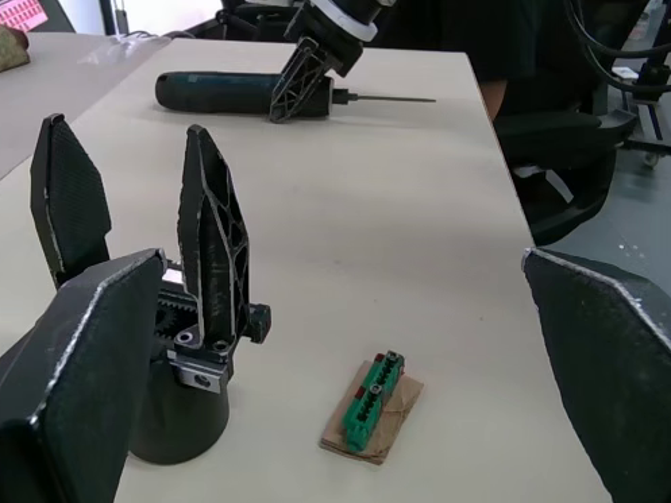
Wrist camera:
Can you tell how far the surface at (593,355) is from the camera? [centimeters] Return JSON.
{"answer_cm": 8.2}
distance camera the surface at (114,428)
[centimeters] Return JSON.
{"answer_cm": 7.3}
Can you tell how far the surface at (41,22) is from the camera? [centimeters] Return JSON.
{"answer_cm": 103.6}
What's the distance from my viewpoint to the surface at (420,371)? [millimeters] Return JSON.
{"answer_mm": 263}
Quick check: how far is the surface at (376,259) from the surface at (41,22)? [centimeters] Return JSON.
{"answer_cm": 105.9}
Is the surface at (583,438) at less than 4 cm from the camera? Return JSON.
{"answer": false}
